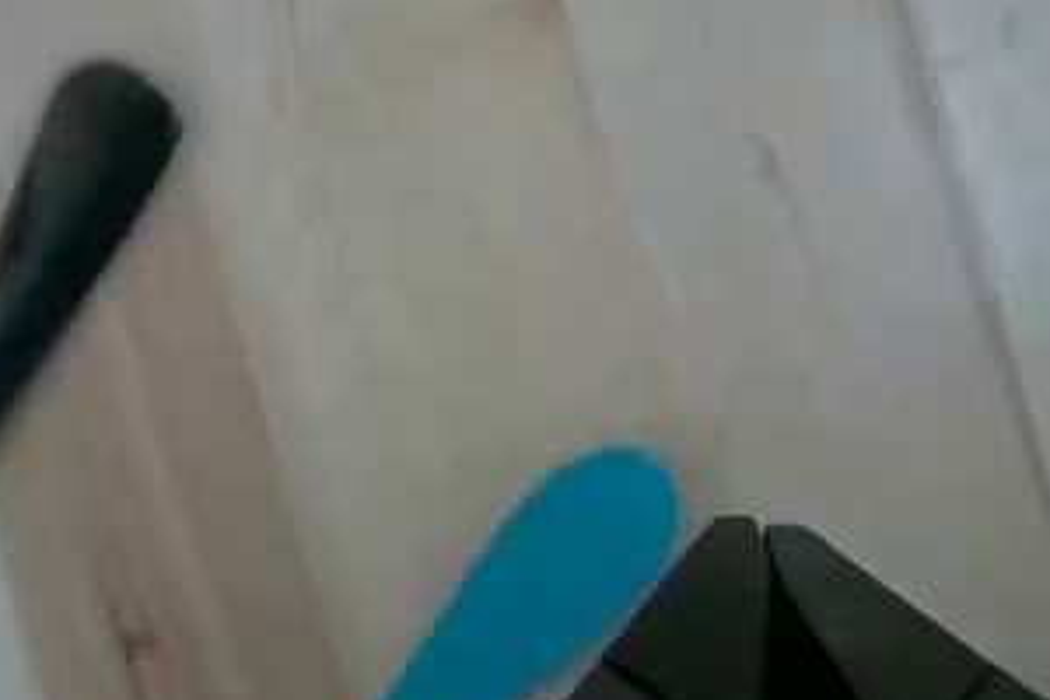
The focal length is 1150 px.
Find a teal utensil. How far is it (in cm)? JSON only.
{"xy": [575, 558], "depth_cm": 14.7}
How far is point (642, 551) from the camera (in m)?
0.147
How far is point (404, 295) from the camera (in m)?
0.148
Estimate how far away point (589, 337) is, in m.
0.148
